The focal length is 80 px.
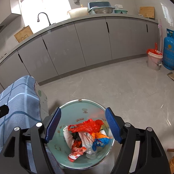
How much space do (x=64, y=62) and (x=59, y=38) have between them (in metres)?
0.352

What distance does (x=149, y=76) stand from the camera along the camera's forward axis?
0.840 m

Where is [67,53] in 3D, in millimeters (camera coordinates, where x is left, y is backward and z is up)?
(253, -989, 436)

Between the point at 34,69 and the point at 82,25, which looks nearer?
the point at 82,25

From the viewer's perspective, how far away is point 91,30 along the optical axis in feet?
2.811

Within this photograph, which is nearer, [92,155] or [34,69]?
[92,155]

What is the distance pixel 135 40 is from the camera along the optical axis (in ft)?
3.277

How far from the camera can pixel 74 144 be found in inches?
10.75

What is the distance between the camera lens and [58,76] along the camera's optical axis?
118.4 centimetres

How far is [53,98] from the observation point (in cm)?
92.5

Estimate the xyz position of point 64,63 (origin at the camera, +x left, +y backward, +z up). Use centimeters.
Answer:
(29.8, -107.1, 31.8)

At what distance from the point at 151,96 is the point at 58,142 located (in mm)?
854

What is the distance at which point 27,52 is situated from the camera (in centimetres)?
82.3

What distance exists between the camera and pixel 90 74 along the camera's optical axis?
3.669 feet

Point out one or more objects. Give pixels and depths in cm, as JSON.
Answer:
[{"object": "bin", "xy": [82, 104], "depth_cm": 27.9}, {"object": "plastic bag", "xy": [89, 125], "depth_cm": 29.7}]

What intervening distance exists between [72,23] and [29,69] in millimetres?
864

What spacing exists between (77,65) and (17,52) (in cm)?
91.0

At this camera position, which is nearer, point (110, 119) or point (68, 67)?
point (110, 119)
